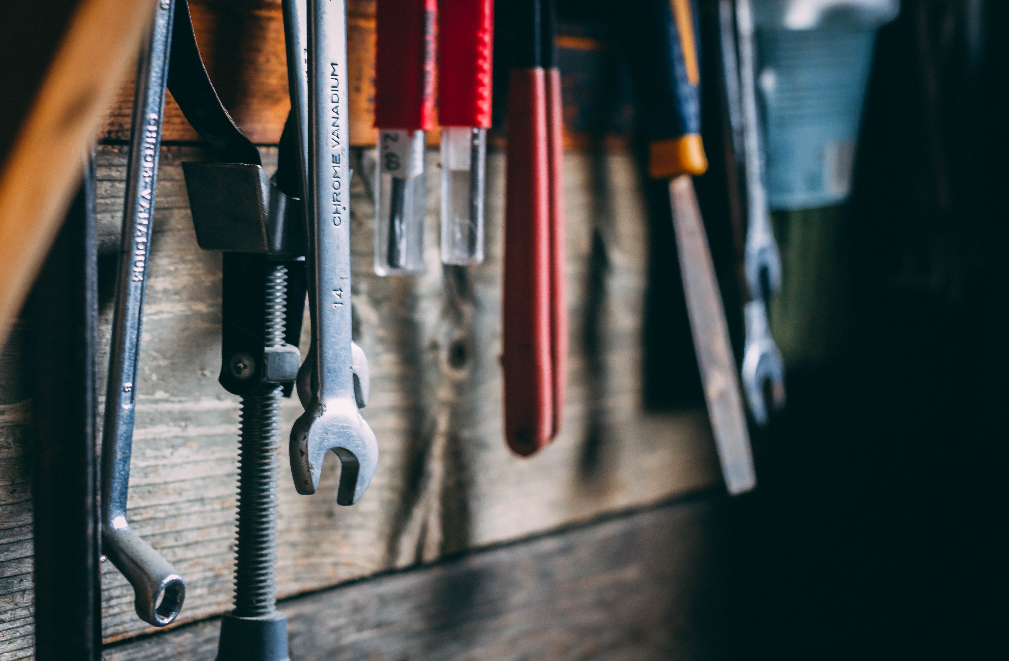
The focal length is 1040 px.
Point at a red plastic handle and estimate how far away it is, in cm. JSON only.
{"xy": [526, 267], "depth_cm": 35.7}
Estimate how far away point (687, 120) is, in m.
0.393
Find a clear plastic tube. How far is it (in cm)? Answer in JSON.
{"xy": [400, 203], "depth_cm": 34.7}
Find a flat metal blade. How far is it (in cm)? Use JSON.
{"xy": [711, 338], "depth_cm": 43.7}
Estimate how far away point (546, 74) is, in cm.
35.4
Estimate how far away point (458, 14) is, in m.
0.324
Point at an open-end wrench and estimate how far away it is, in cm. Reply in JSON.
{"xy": [761, 362], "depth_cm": 45.3}
